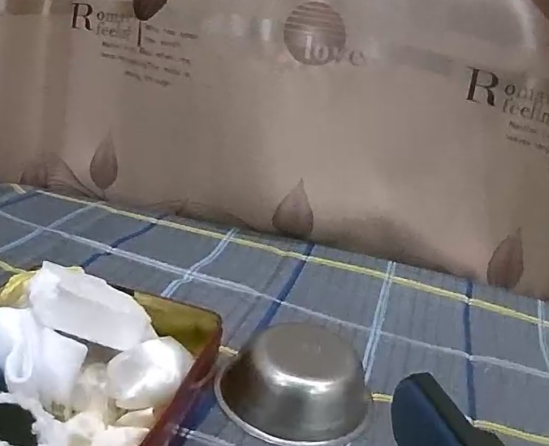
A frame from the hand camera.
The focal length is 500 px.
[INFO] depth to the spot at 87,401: 27 centimeters
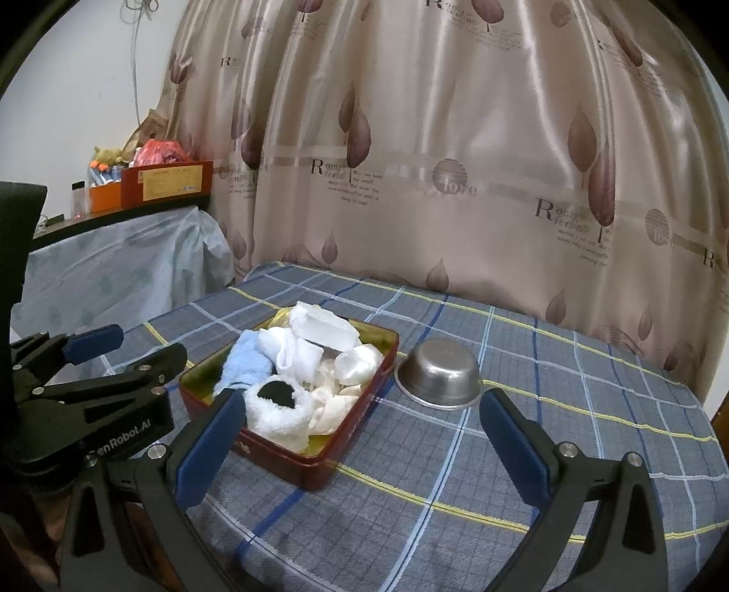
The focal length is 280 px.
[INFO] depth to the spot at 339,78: 52 centimeters
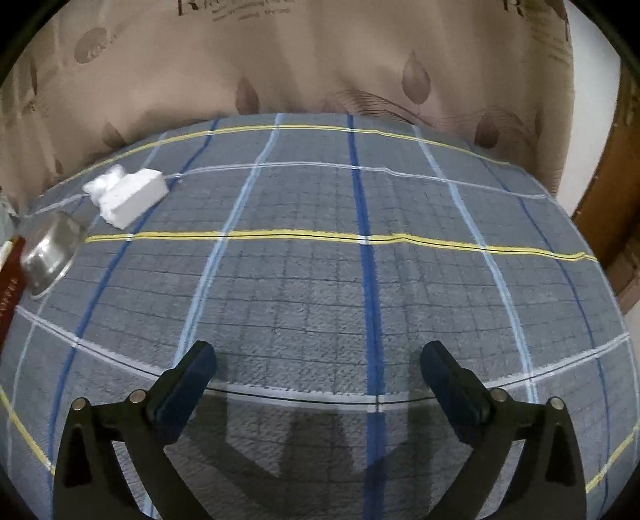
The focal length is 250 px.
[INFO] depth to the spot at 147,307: 14 centimeters
